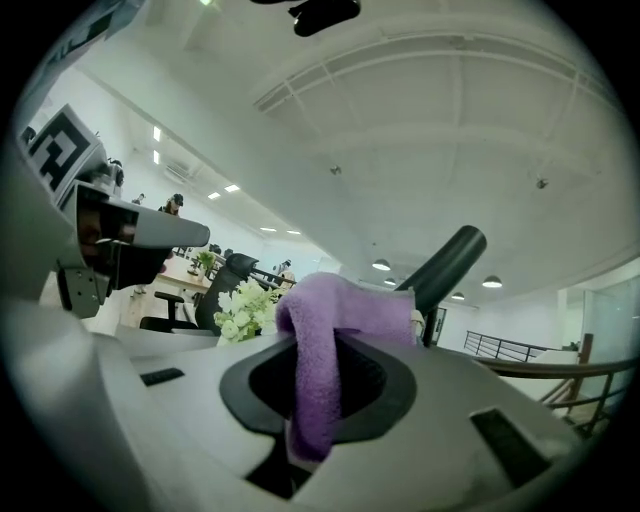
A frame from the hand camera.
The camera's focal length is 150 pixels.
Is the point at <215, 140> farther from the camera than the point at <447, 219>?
nope

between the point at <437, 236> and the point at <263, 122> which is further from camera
the point at <437, 236>

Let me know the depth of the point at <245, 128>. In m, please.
1.89 meters

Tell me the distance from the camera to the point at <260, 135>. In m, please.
2.10 meters

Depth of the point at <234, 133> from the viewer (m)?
1.81 meters

